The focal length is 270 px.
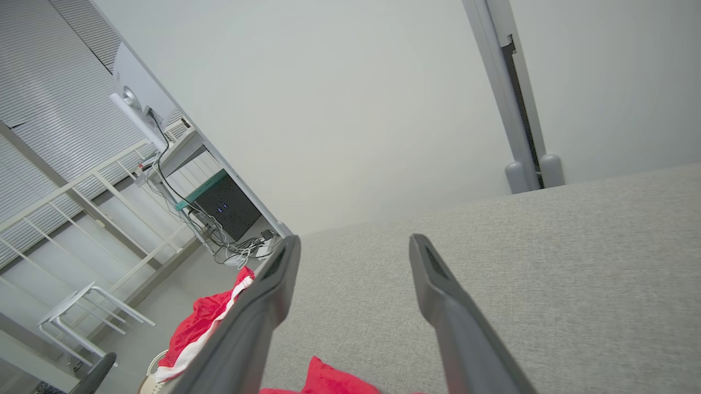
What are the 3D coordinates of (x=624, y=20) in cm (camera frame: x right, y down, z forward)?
(42.7, -31.0, 39.2)

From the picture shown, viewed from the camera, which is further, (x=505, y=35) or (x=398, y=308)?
(x=505, y=35)

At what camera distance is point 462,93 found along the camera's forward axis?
57.1 cm

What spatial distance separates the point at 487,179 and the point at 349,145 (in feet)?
1.256

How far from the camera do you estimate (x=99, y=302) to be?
2.117 m

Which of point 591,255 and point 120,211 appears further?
point 120,211

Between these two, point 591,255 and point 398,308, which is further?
point 398,308

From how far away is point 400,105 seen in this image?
645 mm

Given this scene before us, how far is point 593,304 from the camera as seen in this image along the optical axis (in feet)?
0.642

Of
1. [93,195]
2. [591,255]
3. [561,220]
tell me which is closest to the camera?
[591,255]

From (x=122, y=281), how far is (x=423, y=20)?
2.999m

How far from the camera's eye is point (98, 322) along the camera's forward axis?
6.958ft

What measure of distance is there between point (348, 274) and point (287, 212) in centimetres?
81.6

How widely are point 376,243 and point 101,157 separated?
9.847 ft

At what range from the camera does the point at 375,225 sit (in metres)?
0.494

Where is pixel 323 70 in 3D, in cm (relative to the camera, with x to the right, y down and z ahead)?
(-6.7, -36.9, 67.0)

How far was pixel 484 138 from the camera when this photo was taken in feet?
2.001

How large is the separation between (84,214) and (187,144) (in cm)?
175.9

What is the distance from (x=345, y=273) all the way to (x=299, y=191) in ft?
2.225

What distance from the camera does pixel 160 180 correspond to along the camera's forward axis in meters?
1.805

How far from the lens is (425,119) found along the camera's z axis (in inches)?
25.22

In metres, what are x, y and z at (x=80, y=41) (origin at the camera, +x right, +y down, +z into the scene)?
(-2.269, -1.485, 2.132)

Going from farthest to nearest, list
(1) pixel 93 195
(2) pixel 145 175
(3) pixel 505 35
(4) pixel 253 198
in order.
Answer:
1. (1) pixel 93 195
2. (2) pixel 145 175
3. (4) pixel 253 198
4. (3) pixel 505 35
